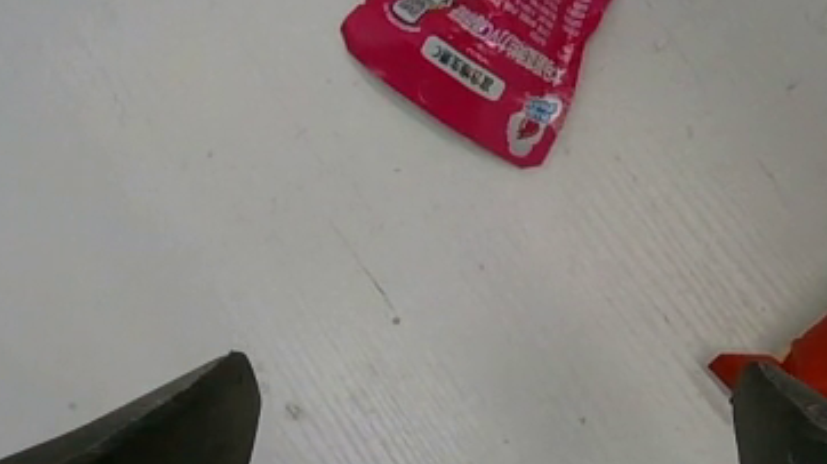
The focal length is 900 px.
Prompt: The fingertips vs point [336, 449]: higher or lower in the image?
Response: The fingertips are higher in the image.

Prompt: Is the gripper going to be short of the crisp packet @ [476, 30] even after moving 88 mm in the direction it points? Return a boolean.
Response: True

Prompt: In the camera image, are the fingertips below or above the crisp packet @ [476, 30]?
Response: In the camera image, the fingertips are below the crisp packet @ [476, 30].

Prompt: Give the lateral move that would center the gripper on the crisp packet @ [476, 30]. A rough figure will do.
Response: Roughly 13 mm left.

